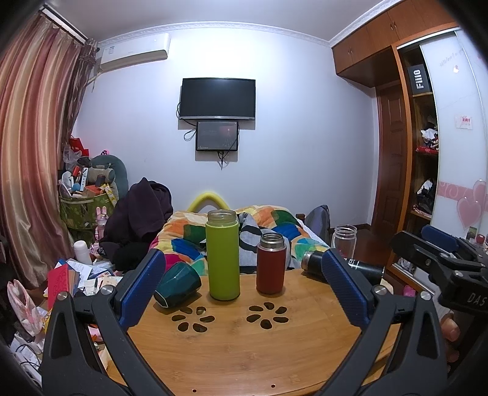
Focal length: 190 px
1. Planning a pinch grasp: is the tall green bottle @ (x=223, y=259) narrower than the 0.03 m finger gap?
no
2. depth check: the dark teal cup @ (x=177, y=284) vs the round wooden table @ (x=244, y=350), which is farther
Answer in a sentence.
Given the dark teal cup @ (x=177, y=284) and the round wooden table @ (x=244, y=350), the farther one from the lens is the dark teal cup.
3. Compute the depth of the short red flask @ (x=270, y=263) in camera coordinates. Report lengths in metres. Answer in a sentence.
Measured from the camera, the short red flask @ (x=270, y=263) is 0.349 m away.
